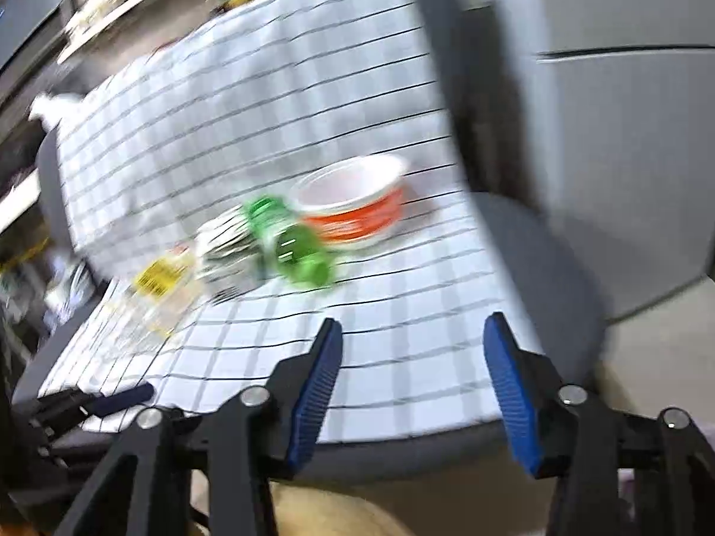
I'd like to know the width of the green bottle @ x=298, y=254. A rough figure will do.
Something like 5 cm.

